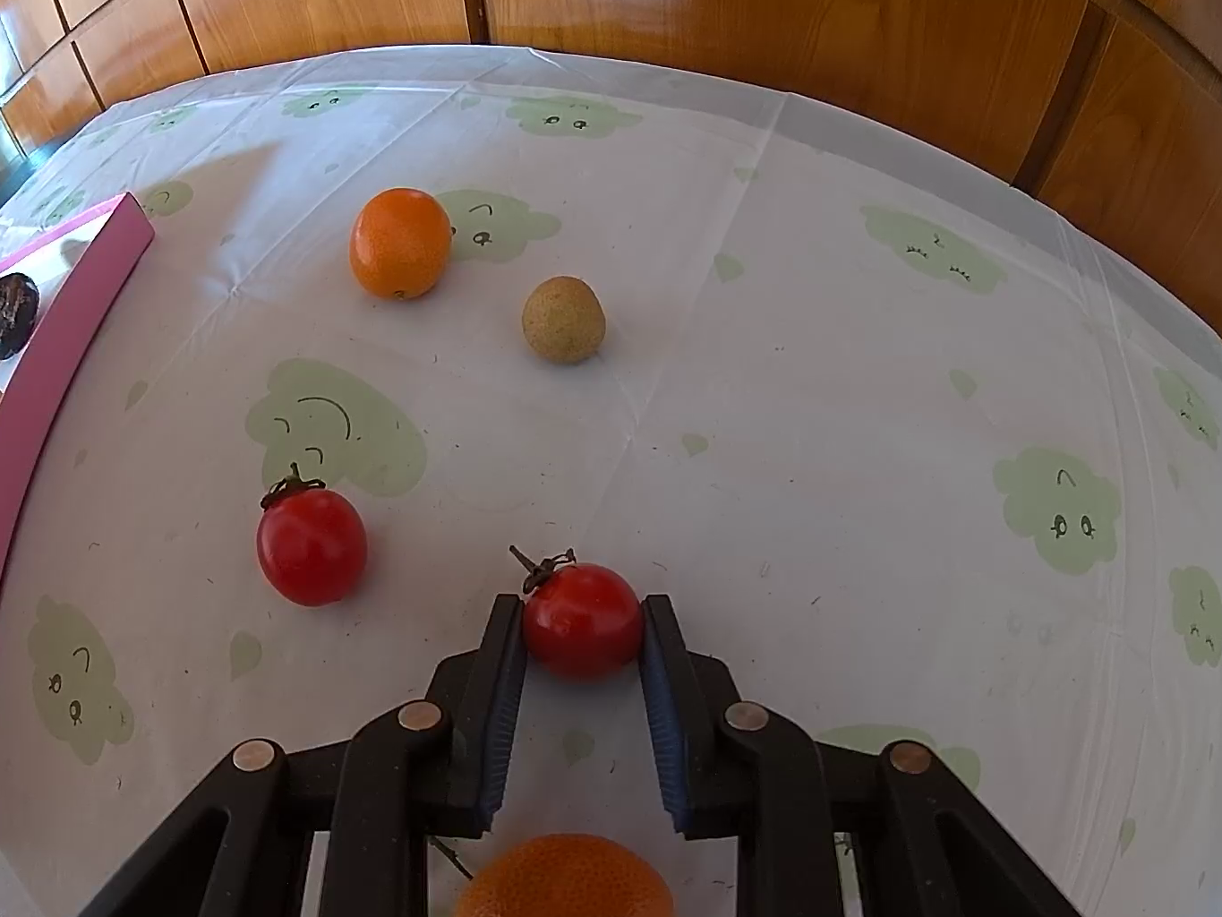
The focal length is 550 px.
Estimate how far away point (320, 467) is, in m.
0.14
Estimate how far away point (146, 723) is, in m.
0.11
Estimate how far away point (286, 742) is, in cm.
10.9
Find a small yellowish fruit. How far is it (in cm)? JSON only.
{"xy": [565, 326], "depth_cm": 14.8}
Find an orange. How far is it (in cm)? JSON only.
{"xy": [570, 916], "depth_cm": 6.8}
